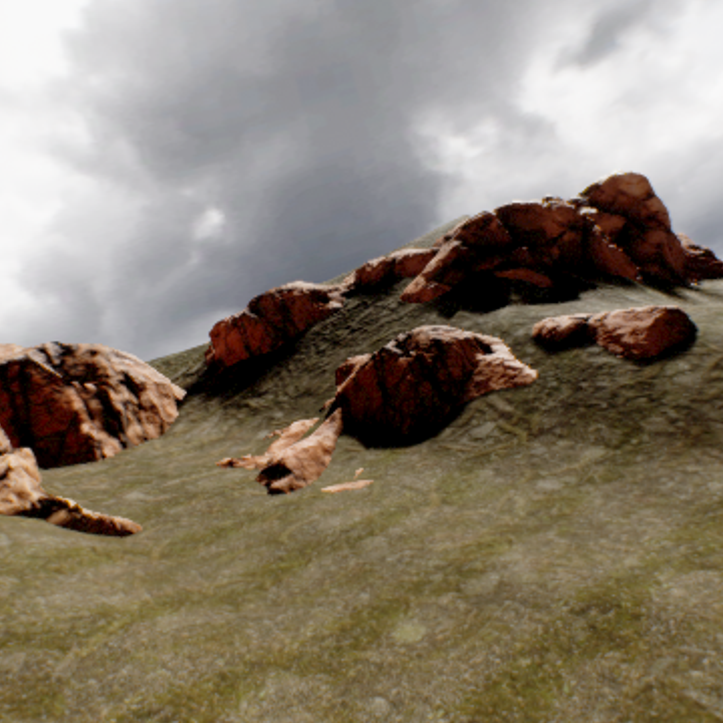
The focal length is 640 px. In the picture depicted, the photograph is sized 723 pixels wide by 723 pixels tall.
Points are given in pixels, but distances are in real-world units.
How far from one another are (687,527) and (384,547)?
6.19m

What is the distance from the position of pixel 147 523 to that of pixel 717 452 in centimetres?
1473

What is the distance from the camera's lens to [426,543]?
14241 millimetres

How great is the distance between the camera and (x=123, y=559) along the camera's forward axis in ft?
49.0

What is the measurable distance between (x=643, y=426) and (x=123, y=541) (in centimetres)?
1388

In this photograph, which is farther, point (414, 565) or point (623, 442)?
point (623, 442)

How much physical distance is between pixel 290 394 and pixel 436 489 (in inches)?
505

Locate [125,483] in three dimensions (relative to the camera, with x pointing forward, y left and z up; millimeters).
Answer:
(21914, 8037, -4119)

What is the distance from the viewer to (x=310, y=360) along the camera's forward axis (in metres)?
30.8

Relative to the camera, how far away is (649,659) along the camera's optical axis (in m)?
9.31

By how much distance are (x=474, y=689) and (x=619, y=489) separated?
24.8ft

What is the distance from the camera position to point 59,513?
1707 cm

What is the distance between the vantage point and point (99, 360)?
2930cm

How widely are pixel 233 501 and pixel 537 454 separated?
28.7 feet

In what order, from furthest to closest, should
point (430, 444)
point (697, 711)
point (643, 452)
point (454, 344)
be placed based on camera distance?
1. point (454, 344)
2. point (430, 444)
3. point (643, 452)
4. point (697, 711)

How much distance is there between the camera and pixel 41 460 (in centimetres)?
2517

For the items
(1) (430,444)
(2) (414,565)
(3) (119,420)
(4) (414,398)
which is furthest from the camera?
(3) (119,420)

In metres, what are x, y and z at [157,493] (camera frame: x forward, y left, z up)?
(20.44, 6.47, -4.15)

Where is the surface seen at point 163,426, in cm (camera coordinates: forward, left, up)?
(2983, 921, -302)

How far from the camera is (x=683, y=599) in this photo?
10500mm

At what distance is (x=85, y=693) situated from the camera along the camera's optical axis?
9.87 meters

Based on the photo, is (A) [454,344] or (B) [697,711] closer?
(B) [697,711]

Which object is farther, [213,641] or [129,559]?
[129,559]
